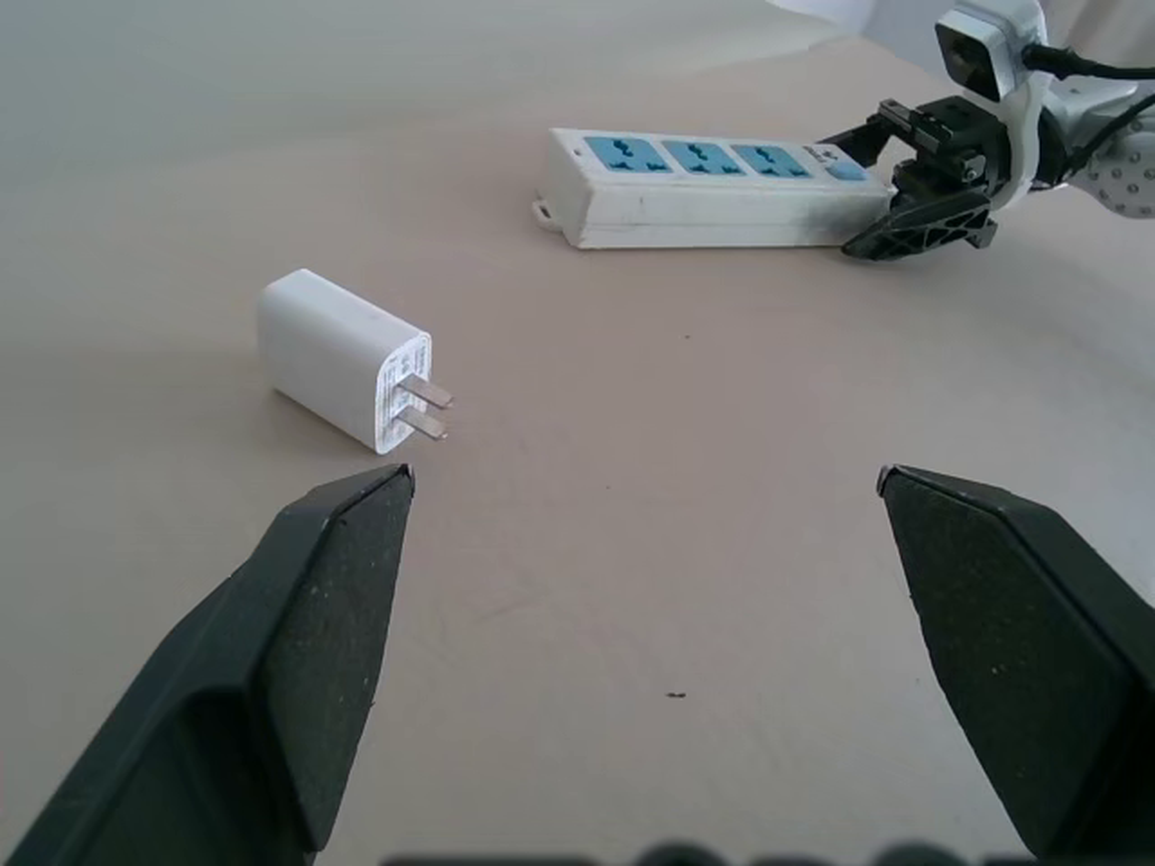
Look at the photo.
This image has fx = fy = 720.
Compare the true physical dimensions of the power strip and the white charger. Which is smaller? the white charger
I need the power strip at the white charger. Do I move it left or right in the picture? left
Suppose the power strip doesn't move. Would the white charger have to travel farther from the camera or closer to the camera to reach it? farther
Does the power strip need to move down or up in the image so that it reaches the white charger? down
